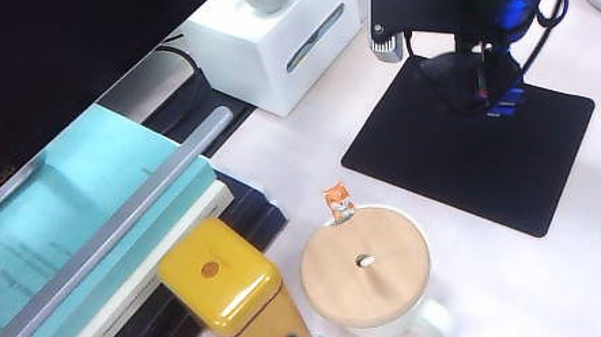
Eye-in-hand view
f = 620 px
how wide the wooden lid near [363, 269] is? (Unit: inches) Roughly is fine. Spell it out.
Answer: four inches
